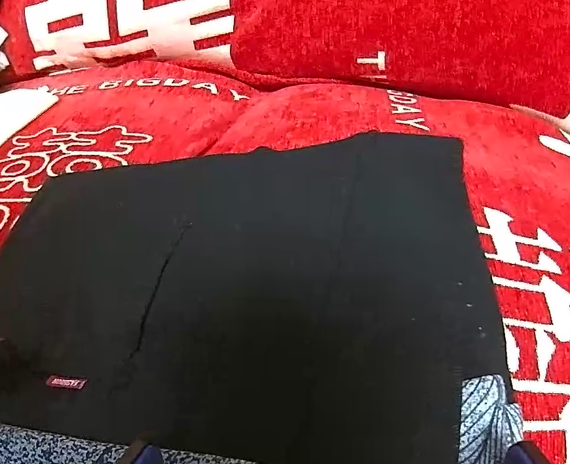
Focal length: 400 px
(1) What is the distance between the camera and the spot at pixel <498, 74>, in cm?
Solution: 40.0 cm
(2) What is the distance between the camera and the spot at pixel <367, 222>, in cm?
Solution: 16.0 cm
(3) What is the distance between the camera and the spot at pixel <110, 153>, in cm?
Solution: 35.2 cm
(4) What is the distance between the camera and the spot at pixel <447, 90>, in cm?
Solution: 44.5 cm
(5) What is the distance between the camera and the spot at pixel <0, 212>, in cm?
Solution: 28.7 cm
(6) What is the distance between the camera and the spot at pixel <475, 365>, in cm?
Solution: 11.9 cm
